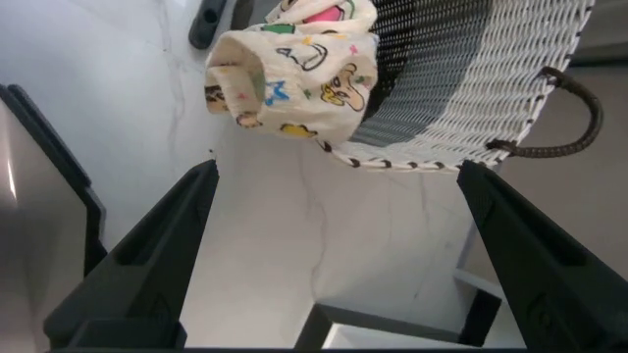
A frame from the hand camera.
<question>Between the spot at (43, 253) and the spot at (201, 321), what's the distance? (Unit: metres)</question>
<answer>0.437 m.</answer>
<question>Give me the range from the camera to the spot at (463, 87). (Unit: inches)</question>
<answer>19.6 in.</answer>
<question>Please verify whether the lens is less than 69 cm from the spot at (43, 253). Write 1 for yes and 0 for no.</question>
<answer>1</answer>
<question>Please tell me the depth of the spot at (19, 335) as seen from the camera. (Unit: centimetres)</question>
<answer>33.0 cm.</answer>
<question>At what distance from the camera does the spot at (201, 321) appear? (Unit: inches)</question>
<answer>27.5 in.</answer>
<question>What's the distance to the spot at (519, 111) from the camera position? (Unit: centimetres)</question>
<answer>39.8 cm.</answer>
